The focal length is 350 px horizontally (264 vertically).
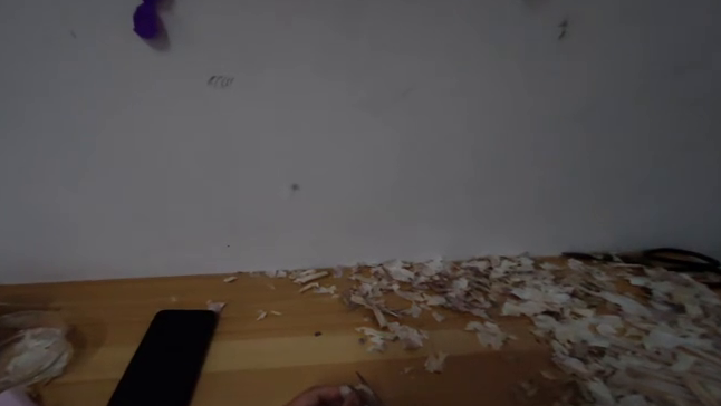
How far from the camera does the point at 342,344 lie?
404 mm

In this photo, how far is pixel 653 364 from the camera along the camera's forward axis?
42.2cm

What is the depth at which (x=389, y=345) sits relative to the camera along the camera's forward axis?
40.8cm

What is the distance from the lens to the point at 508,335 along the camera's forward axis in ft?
1.455

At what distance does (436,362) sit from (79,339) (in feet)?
1.434

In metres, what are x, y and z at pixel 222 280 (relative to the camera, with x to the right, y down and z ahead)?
(-0.209, 0.155, 0.491)

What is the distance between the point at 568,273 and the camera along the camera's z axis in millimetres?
576

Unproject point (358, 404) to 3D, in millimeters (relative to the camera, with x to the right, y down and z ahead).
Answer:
(-1, 221, 262)

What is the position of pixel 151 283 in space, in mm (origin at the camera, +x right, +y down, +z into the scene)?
(-311, 158, 468)

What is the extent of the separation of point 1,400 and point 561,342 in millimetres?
628

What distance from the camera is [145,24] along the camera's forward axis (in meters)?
0.301

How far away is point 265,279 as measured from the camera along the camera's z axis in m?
0.502

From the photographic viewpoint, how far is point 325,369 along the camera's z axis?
370 millimetres

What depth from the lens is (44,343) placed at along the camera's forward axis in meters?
0.339
